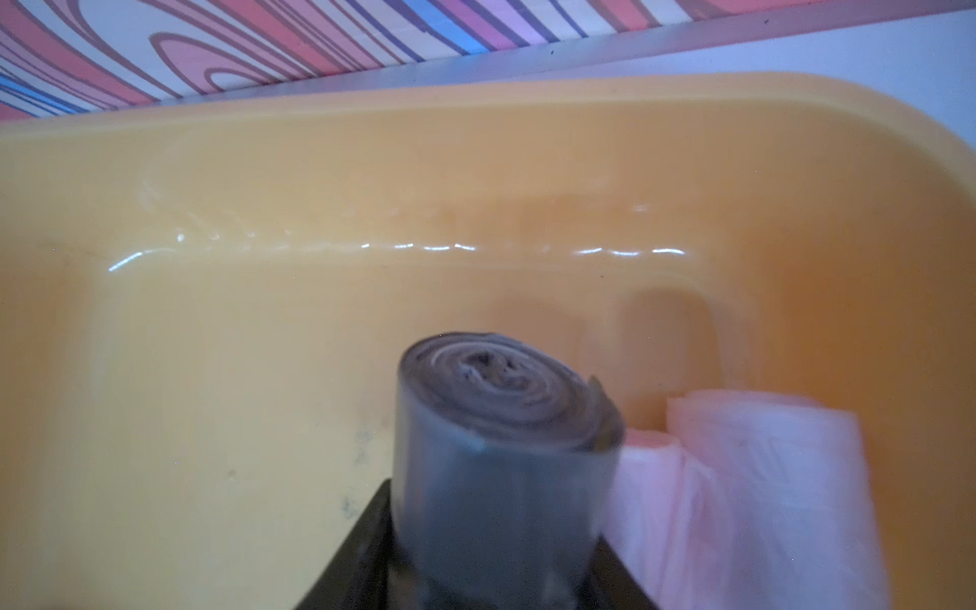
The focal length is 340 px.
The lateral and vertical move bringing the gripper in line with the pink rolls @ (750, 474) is three inches right and zero inches up.
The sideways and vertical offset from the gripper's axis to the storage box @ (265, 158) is three inches left and three inches up.
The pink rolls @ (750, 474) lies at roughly four inches from the camera.
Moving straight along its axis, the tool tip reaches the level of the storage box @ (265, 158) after three inches.
